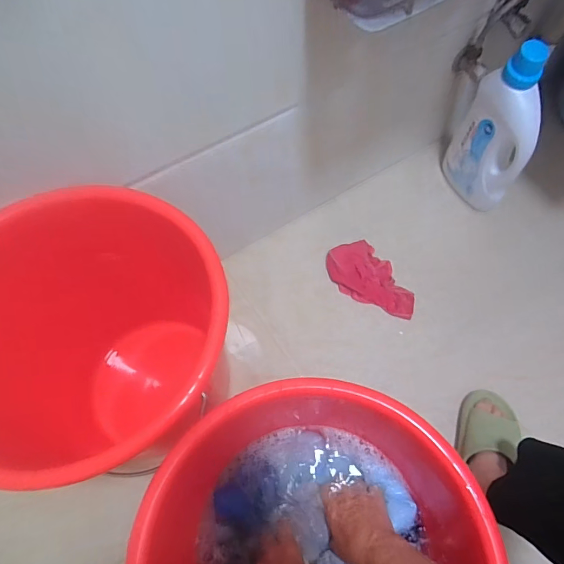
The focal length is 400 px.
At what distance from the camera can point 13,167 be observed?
0.500 metres

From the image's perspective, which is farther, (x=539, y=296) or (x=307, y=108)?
(x=539, y=296)

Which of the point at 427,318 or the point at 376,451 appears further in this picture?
the point at 427,318

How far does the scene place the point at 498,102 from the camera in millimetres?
770

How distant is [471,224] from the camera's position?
3.058 ft

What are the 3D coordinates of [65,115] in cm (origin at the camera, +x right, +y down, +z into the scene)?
(-24.3, -18.3, 50.5)

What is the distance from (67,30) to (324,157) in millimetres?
465

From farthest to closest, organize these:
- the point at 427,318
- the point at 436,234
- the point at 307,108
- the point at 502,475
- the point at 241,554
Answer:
the point at 436,234 → the point at 427,318 → the point at 307,108 → the point at 502,475 → the point at 241,554

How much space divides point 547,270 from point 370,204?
1.365ft

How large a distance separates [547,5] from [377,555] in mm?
1055

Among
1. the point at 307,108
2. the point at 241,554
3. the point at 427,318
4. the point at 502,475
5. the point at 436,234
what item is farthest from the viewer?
the point at 436,234

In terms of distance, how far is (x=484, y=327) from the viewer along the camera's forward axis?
0.785 meters

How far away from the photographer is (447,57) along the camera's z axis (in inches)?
31.97

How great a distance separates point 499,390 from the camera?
0.727 m

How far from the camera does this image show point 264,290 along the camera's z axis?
855mm

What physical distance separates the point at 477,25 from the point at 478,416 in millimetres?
709

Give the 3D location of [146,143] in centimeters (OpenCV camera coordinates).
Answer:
(-17.6, -17.9, 58.0)

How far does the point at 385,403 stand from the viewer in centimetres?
40.9

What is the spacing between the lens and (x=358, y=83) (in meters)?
0.730

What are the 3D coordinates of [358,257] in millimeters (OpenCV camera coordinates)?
(167, -46, 859)

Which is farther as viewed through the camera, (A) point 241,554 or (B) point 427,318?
(B) point 427,318

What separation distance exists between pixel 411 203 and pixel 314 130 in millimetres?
310

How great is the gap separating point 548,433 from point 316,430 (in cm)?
47.0
